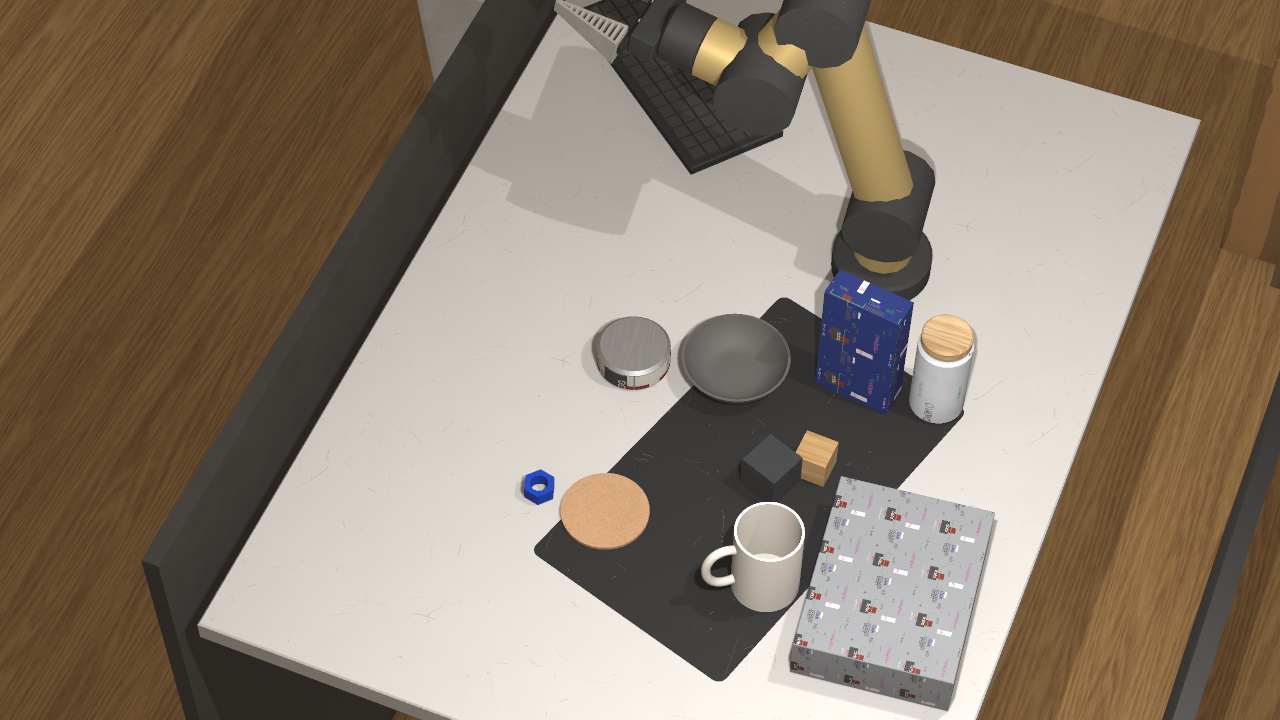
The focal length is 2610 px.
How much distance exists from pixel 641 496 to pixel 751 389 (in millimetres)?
193

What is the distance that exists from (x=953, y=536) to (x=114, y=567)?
5.127 feet

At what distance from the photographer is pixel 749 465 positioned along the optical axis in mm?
2869

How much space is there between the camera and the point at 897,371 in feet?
9.581

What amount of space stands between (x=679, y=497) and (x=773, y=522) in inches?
5.60

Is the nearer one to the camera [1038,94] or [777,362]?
[777,362]

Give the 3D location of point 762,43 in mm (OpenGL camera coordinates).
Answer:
(130, 337, -2777)

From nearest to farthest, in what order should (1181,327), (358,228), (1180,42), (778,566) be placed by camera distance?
(778,566) < (358,228) < (1181,327) < (1180,42)

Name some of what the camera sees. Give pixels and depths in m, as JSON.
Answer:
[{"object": "bowl", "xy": [736, 358], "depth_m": 3.007}, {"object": "mug", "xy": [762, 557], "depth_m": 2.848}]

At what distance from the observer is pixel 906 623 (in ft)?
8.976

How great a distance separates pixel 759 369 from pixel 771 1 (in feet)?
1.929

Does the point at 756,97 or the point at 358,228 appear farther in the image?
the point at 358,228

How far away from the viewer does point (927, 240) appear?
10.087 ft

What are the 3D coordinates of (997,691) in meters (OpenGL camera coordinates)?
(0.516, -0.479, -3.770)

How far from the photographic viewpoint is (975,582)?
2.766m

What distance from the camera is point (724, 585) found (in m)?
2.804

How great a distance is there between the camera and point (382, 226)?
3030 mm

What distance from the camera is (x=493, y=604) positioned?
281.6cm
